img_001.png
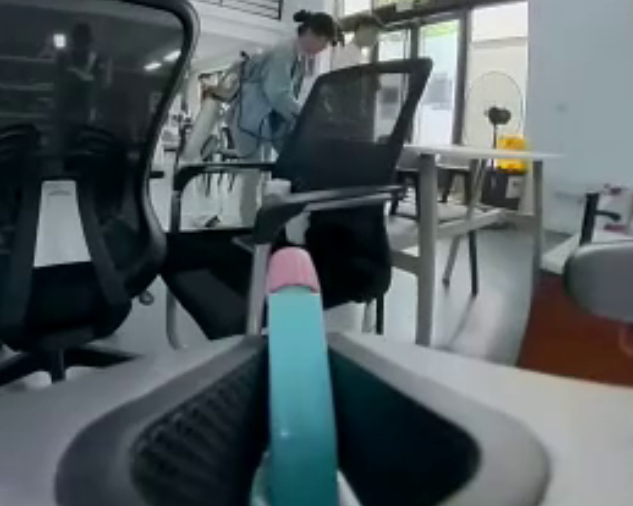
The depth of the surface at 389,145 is 80 centimetres.
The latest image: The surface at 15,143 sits 50 centimetres from the camera.
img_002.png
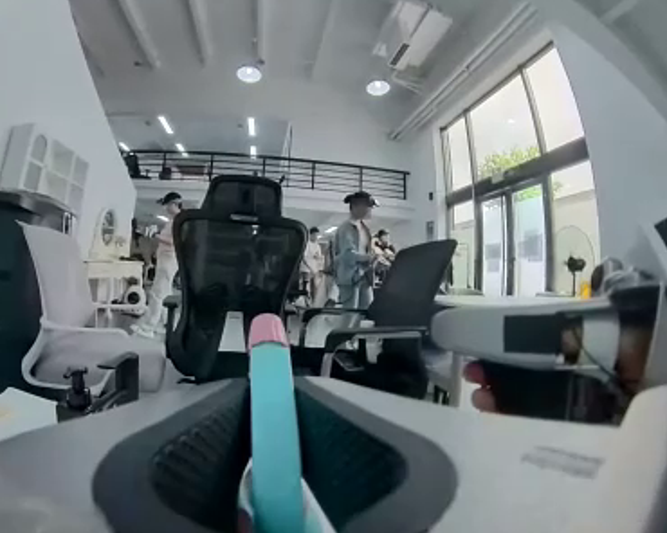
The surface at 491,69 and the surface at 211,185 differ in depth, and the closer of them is the surface at 211,185.
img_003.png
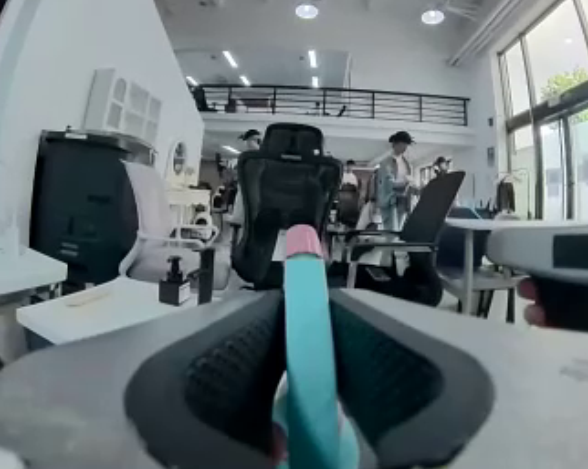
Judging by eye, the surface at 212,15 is 504 centimetres from the camera.
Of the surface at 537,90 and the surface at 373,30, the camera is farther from the surface at 373,30.
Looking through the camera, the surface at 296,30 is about 508 centimetres away.
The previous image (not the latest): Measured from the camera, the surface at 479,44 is 328 centimetres away.
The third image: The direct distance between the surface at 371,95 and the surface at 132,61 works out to 476 centimetres.
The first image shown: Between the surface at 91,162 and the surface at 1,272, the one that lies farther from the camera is the surface at 91,162.
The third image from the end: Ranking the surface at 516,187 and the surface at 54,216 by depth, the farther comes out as the surface at 516,187.
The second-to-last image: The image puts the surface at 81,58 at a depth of 169 centimetres.
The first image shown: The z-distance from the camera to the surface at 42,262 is 55 centimetres.
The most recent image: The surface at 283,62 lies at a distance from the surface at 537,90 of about 539 centimetres.
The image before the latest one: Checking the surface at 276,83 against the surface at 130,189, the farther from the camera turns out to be the surface at 276,83.
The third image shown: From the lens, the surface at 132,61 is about 252 centimetres away.
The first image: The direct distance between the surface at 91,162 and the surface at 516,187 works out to 371 centimetres.
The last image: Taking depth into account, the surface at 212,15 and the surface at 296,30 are 217 centimetres apart.
